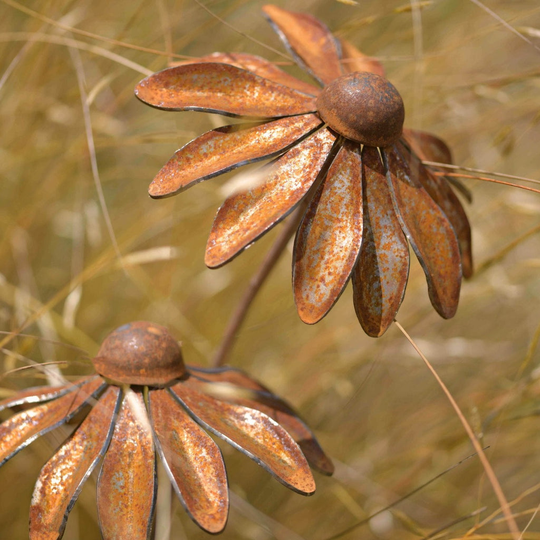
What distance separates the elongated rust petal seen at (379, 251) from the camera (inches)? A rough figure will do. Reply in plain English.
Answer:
The estimated depth of the elongated rust petal seen at (379, 251) from the camera is 17 inches.
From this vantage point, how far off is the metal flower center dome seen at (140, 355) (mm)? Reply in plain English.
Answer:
The distance between the lens and the metal flower center dome seen at (140, 355) is 447 millimeters.
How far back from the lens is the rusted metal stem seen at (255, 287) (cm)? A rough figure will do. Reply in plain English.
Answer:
In this image, the depth of the rusted metal stem seen at (255, 287) is roughly 51 centimeters.
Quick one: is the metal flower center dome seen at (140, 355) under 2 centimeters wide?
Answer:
no
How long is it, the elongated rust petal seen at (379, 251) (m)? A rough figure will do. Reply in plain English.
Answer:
The true length of the elongated rust petal seen at (379, 251), not its pixel size, is 0.08 meters.
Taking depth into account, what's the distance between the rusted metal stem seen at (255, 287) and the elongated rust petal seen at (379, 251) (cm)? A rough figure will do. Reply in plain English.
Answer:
The distance separating the rusted metal stem seen at (255, 287) and the elongated rust petal seen at (379, 251) is roughly 10 centimeters.
